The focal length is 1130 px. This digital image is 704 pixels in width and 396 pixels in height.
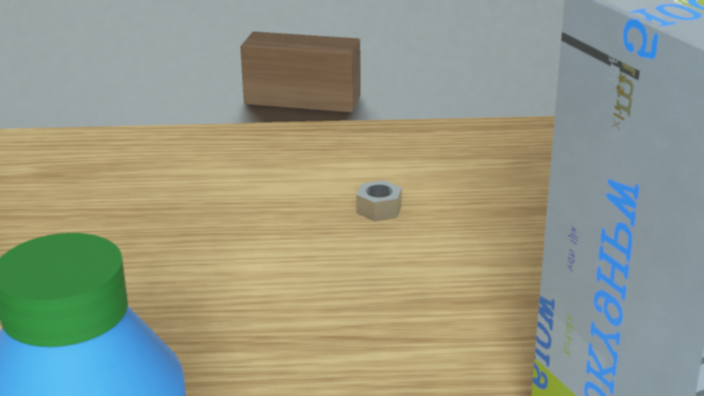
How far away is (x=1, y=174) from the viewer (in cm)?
56.4

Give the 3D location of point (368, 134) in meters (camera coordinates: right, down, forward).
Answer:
(0.009, -0.034, 0.600)

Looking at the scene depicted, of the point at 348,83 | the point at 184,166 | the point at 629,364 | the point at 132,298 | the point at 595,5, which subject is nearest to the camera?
the point at 595,5

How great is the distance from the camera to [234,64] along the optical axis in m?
0.69

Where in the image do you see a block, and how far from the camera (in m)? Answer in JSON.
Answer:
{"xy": [301, 71], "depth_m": 0.620}

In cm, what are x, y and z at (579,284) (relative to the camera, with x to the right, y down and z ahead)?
(6.8, 2.6, 33.9)

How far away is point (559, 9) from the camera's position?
77.3 centimetres

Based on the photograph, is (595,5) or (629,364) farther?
(629,364)

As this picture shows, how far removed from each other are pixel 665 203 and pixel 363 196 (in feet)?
0.77

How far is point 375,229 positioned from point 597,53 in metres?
0.22

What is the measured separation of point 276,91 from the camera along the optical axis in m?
0.63

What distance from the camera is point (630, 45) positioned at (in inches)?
11.55

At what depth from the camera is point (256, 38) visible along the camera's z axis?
24.76 inches

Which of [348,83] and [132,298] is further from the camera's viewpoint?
[348,83]

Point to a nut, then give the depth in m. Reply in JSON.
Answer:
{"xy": [379, 200], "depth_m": 0.515}

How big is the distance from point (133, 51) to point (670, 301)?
0.48 m

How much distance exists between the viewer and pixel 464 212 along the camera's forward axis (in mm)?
525

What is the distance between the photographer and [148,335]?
0.28 m

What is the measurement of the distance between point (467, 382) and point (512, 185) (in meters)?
0.16
